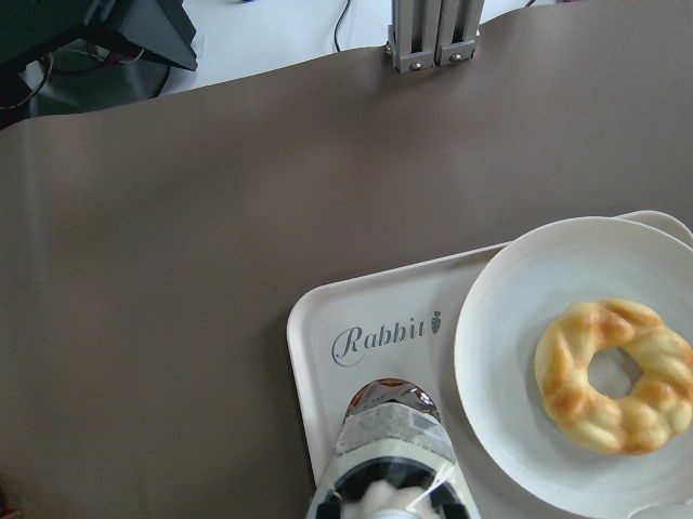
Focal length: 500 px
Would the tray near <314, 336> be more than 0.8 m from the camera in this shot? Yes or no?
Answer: no
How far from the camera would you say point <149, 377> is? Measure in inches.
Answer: It's about 15.5 in away.
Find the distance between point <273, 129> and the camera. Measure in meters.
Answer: Approximately 0.421 m.
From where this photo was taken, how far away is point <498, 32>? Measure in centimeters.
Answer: It's roughly 41.5 cm from the lens.
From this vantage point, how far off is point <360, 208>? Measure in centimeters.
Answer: Roughly 40.1 cm.
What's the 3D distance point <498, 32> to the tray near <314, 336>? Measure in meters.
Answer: Around 0.292 m.
